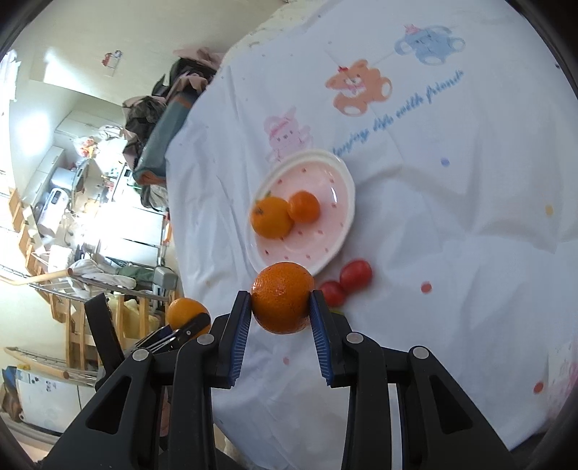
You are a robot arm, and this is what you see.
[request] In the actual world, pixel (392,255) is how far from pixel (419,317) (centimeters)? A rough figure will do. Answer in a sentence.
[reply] The segment joining pixel (392,255) and pixel (419,317) has a length of 7 centimeters.
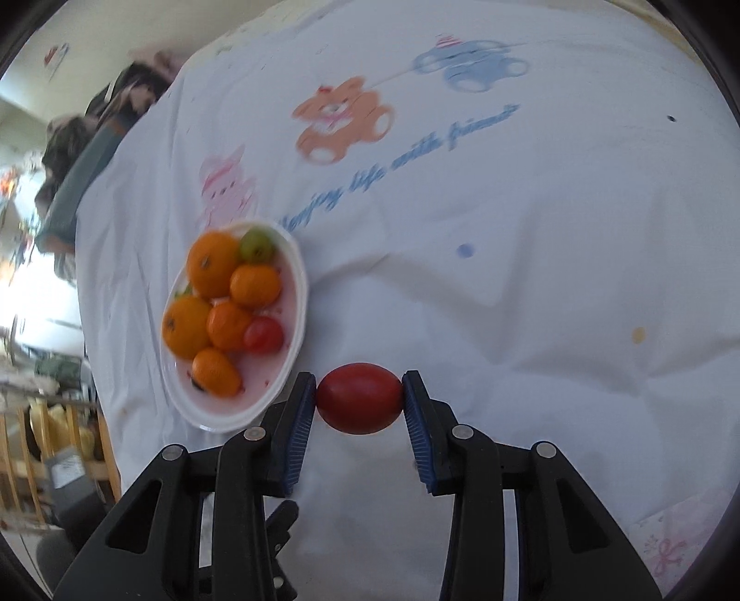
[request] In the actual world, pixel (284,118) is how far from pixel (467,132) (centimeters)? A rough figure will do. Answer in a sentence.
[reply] The segment joining pixel (284,118) and pixel (467,132) has a length of 22 centimeters.
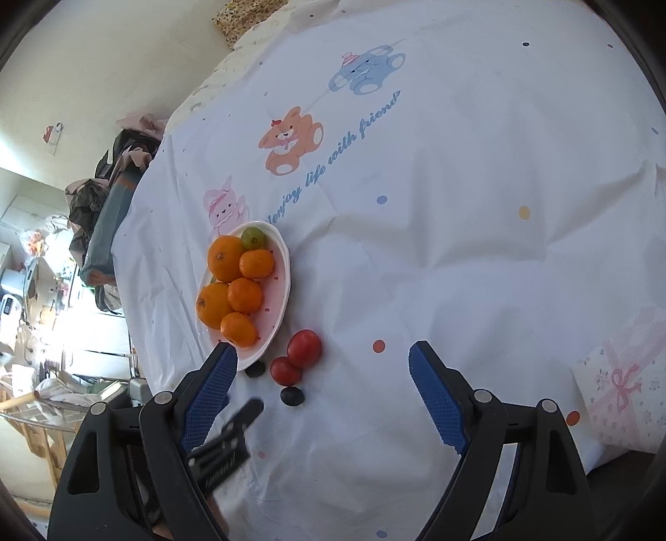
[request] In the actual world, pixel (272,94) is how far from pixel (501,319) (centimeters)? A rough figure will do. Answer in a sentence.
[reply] The segment joining pixel (272,94) and pixel (501,319) has a length of 52 centimeters.
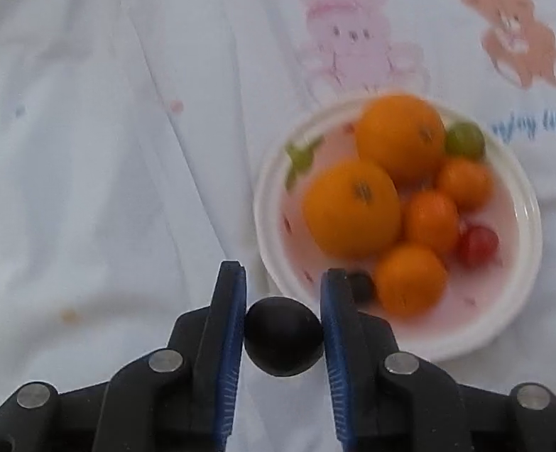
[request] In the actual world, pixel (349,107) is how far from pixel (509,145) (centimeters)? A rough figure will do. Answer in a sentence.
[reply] The segment joining pixel (349,107) and pixel (509,145) has a length of 13 centimeters.
